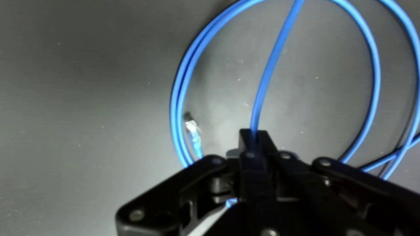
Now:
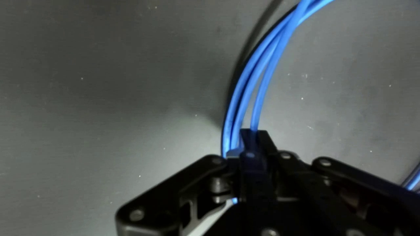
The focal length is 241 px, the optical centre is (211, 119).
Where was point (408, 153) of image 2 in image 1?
[337, 138]
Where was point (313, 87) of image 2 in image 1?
[248, 71]
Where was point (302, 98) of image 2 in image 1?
[238, 79]
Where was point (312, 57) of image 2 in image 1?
[248, 46]
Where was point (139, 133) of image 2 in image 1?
[101, 94]
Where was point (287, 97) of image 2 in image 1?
[226, 77]
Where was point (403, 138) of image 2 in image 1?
[331, 124]
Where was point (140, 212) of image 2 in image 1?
on the gripper
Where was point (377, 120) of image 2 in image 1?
[307, 106]
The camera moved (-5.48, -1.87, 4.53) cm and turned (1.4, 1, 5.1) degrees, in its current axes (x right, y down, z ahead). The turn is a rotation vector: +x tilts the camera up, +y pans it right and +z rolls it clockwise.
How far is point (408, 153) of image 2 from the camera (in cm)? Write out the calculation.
Match in image 1: (337, 138)
Lens distortion: small
Corrected for the turn = (337, 138) rotated by (-1.4, -1, -5.1) degrees = (333, 133)
Disparity in x = 333 - 408 = -75 px
Pixels from centre = 333 - 211 = 122 px
Depth = (focal length * move right - pixels from centre * move ahead) / disparity = (241 * (-5.48) - 122 * 4.53) / (-75) = (-1320.68 - 552.66) / (-75) = -1873.34 / (-75) = 25.0 cm
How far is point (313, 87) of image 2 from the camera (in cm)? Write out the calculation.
Match in image 1: (248, 71)
Lens distortion: small
Corrected for the turn = (248, 71) rotated by (-1.4, -1, -5.1) degrees = (239, 74)
Disparity in x = 239 - 313 = -74 px
Pixels from centre = 239 - 211 = 28 px
Depth = (focal length * move right - pixels from centre * move ahead) / disparity = (241 * (-5.48) - 28 * 4.53) / (-74) = (-1320.68 - 126.84) / (-74) = -1447.52 / (-74) = 19.6 cm
